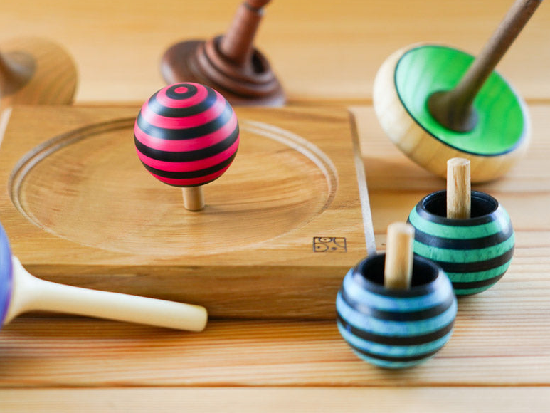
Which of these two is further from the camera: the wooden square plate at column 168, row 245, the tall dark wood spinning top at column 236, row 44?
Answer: the tall dark wood spinning top
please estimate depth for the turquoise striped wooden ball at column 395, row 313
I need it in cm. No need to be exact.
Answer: approximately 37 cm
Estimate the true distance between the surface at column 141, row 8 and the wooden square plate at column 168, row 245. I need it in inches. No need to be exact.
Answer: approximately 8 in
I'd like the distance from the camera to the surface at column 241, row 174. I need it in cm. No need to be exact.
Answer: approximately 45 cm
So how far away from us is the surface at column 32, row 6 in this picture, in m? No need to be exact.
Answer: approximately 0.61 m
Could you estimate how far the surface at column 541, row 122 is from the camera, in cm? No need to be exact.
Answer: approximately 51 cm
